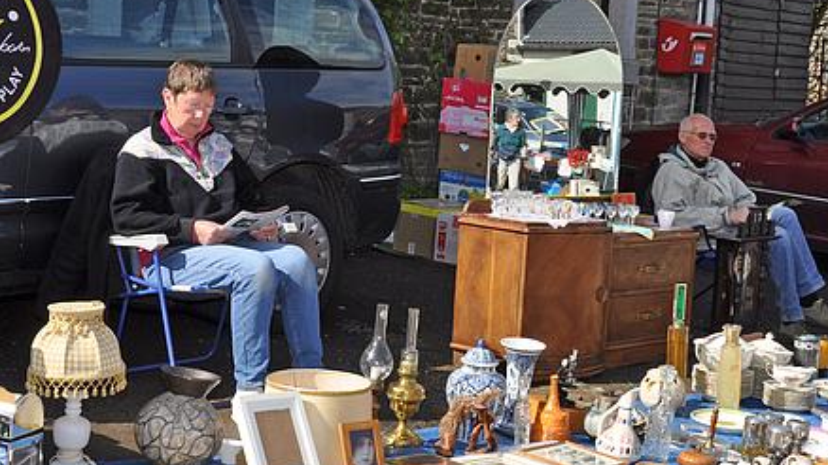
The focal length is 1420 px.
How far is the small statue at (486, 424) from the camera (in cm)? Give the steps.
Edges: (488, 388), (484, 452)
True size ≈ 23.9 cm
Size in the image = √((488 - 484)² + (452 - 388)²) = 64 px
Depth = focal length × true size / size in the image = 1420 × 23.9 / 64 = 530.3 cm
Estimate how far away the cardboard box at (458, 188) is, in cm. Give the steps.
Edges: (437, 186), (486, 191)
True size ≈ 34.0 cm
Size in the image = √((486 - 437)² + (191 - 186)²) = 49 px
Depth = focal length × true size / size in the image = 1420 × 34.0 / 49 = 985.3 cm
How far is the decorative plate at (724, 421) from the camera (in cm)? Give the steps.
Edges: (689, 417), (745, 420)
True size ≈ 23.4 cm
Size in the image = √((745 - 689)² + (420 - 417)²) = 56 px
Depth = focal length × true size / size in the image = 1420 × 23.4 / 56 = 593.4 cm
